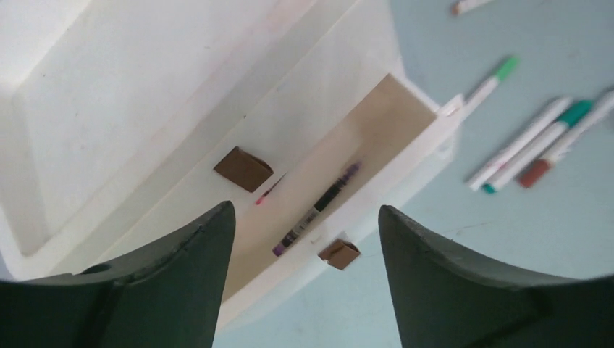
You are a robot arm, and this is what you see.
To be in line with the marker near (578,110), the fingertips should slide 26 centimeters to the right.
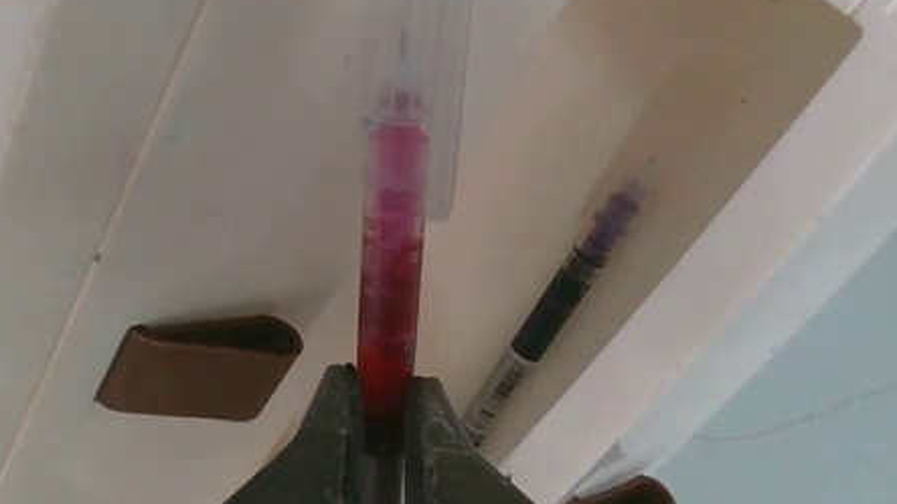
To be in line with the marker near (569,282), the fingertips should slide 5 centimeters to the right.
